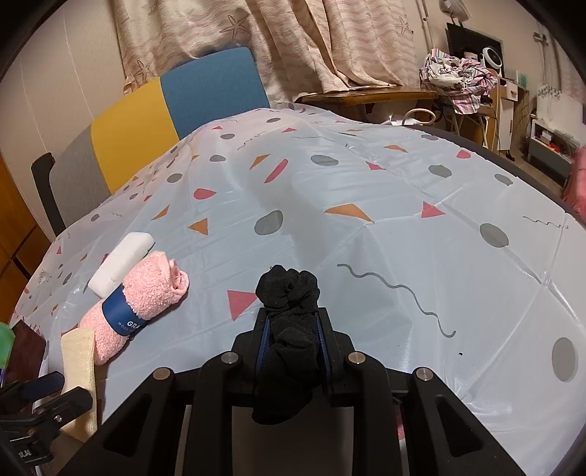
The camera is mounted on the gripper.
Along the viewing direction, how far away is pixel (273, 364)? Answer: about 7.9 cm
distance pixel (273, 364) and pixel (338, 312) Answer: about 5.5 cm
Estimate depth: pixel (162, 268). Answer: about 14.7 cm
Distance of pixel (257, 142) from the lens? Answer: about 34.6 cm
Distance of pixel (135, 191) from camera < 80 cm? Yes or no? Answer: yes
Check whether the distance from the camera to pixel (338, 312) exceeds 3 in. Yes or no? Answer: yes
